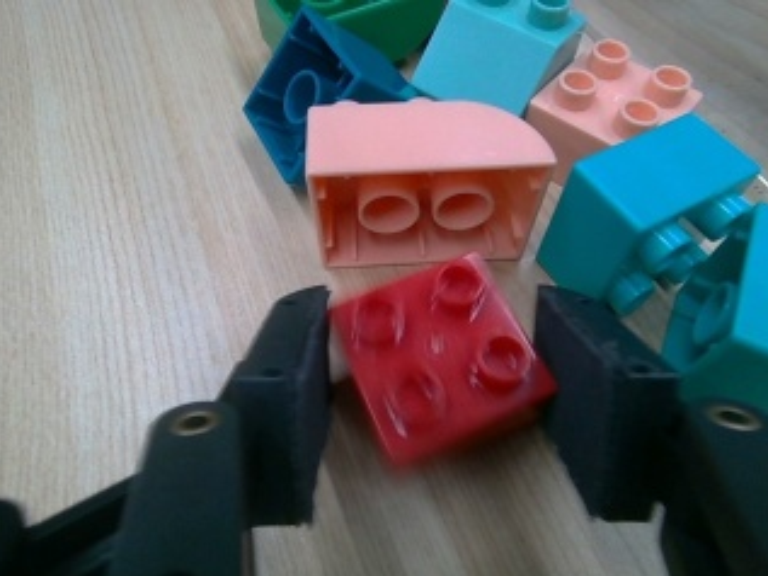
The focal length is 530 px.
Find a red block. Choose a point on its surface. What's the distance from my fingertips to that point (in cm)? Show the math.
Where the fingertips would meet: at (430, 321), depth ≈ 11.2 cm
Red block: at (451, 378), depth ≈ 9.7 cm
Ahead = object depth - fingertip depth = 9.7 - 11.2 = -1.5 cm
Right of the fingertips ≈ 0.3 cm
Down from the fingertips ≈ 1.0 cm
Straight-line distance = sqrt(ahead^2 + right^2 + down^2) = sqrt((-1.5)^2 + 0.3^2 + 1.0^2) = 1.8 cm
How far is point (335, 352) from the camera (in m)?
0.093
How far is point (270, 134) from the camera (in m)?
0.135
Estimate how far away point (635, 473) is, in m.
0.070
